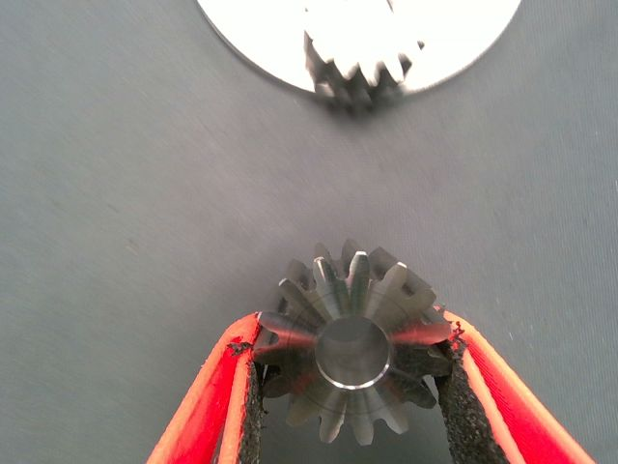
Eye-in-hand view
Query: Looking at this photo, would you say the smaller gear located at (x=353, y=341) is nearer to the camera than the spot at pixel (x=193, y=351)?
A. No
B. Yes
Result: B
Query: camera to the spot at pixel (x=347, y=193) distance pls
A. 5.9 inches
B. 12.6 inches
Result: A
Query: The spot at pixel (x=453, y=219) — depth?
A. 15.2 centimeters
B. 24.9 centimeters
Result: A
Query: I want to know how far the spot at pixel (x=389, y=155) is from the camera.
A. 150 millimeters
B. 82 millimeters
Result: A
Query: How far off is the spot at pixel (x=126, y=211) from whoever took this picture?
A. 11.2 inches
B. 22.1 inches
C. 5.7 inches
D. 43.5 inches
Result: C
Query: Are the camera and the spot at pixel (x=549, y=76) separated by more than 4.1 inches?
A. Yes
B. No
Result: A
